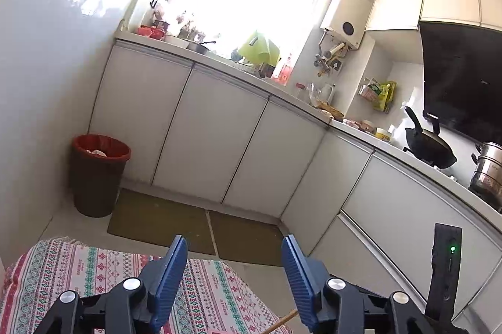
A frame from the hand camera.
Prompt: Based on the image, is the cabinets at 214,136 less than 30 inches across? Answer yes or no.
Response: Yes.

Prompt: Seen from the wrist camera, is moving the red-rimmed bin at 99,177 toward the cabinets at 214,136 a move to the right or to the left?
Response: Right.

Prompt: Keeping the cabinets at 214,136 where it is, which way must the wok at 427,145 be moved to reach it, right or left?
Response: Left.

